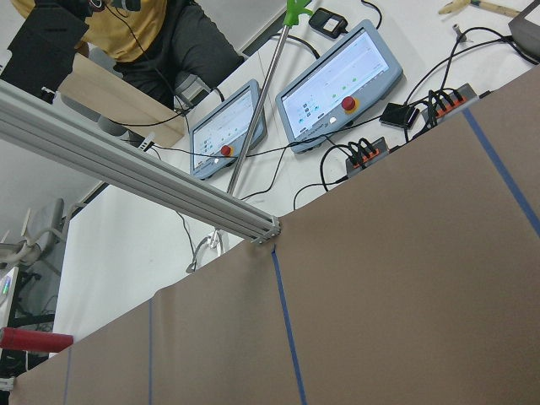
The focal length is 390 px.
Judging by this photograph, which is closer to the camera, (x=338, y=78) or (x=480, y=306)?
(x=480, y=306)

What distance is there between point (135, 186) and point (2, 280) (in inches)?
81.30

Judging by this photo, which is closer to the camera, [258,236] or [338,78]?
[258,236]

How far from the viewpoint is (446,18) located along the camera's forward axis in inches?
31.37

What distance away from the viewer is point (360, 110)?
2.704 ft

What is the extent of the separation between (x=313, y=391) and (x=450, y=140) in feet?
1.424

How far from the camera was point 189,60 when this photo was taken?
1.408 metres

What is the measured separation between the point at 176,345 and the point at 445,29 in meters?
0.865

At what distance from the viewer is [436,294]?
52.6cm

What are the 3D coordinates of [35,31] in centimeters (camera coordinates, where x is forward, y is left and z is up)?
(98.9, 60.1, 43.2)

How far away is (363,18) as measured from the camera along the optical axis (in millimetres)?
960

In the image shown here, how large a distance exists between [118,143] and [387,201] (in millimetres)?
410

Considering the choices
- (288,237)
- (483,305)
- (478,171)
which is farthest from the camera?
(288,237)

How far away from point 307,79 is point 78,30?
608mm

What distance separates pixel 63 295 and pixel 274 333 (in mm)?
1220

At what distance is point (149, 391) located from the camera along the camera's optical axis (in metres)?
0.848

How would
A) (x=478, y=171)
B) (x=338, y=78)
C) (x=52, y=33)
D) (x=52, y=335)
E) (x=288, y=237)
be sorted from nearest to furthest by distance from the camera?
(x=478, y=171), (x=288, y=237), (x=338, y=78), (x=52, y=33), (x=52, y=335)

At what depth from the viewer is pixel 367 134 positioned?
32.49 inches

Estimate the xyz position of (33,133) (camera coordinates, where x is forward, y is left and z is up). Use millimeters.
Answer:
(463, 283, 80)

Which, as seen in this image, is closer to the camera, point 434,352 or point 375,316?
point 434,352

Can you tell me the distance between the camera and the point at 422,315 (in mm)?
528

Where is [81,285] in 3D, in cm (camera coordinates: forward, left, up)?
(148.0, 71.9, -32.0)

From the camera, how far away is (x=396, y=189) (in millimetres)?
620
